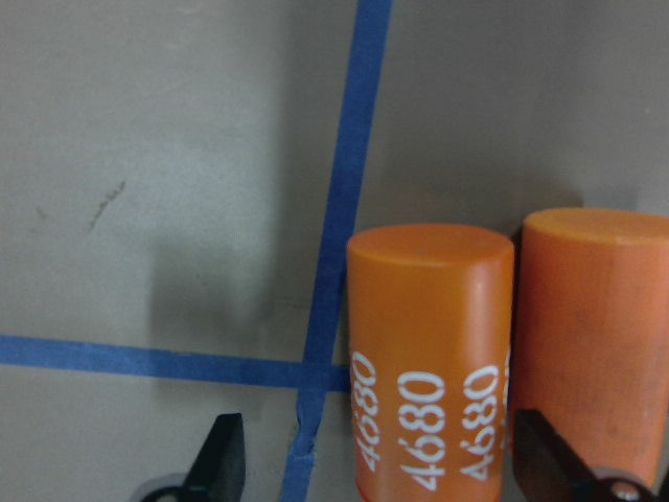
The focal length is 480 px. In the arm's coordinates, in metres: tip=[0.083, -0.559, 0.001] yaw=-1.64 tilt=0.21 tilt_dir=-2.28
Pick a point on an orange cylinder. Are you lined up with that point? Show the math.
Orange cylinder: at (431, 284)
Going straight down, the gripper lands at: (374, 426)
Error right in the image ≈ 0.008 m
Error up in the image ≈ 0.057 m
Image right, in the arm's axes = (cos(yaw), sin(yaw)) = (cos(-1.64), sin(-1.64)) = (-0.069, -0.998)
Image up, in the arm's axes = (-sin(yaw), cos(yaw)) = (0.998, -0.069)
Move = error right · image right + error up · image up = 0.008 · (-0.069, -0.998) + 0.057 · (0.998, -0.069) = (0.056, -0.012) m
Target = tip + move = (0.083, -0.559) + (0.056, -0.012) = (0.139, -0.571) m
Distance to move = √(0.056² + (-0.012)²) = 0.057 m
Lined up (within 0.02 m)? 0.057 ≥ 0.02, so no
